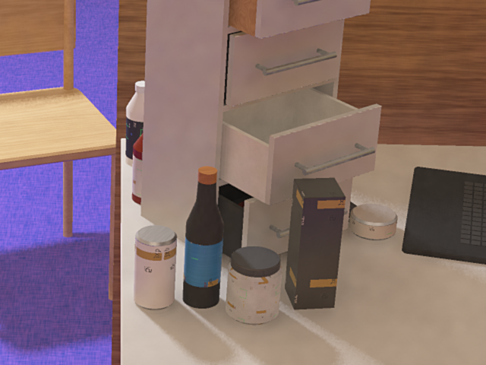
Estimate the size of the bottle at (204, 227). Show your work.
Real size ~ 23.7 cm
Edge pixels: (200, 308), (208, 166)
Apparent size = sqrt((208 - 200)**2 + (308 - 166)**2) = 142 px
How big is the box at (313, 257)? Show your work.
Real size ~ 21.3 cm
Edge pixels: (309, 308), (320, 178)
Apparent size = sqrt((320 - 309)**2 + (308 - 178)**2) = 130 px
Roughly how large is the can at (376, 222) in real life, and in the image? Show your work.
Real size ~ 8.4 cm
Edge pixels: (349, 222), (396, 222)
Apparent size = 396 - 349 = 47 px
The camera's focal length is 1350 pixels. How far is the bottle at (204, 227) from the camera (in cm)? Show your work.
Depth = focal length * real size / apparent size = 1350 * 23.7 / 142 = 225.3 cm
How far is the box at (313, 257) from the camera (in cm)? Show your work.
Depth = focal length * real size / apparent size = 1350 * 21.3 / 130 = 221.2 cm
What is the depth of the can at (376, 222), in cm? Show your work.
Depth = focal length * real size / apparent size = 1350 * 8.4 / 47 = 241.3 cm
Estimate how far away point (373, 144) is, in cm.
229.8
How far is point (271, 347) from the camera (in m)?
2.068
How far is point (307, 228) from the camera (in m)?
2.112
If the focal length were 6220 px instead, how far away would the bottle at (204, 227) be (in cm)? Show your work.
Depth = focal length * real size / apparent size = 6220 * 23.7 / 142 = 1038.1 cm
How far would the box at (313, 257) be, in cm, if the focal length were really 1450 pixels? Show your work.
Depth = focal length * real size / apparent size = 1450 * 21.3 / 130 = 237.6 cm
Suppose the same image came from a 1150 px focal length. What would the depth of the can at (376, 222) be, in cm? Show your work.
Depth = focal length * real size / apparent size = 1150 * 8.4 / 47 = 205.5 cm
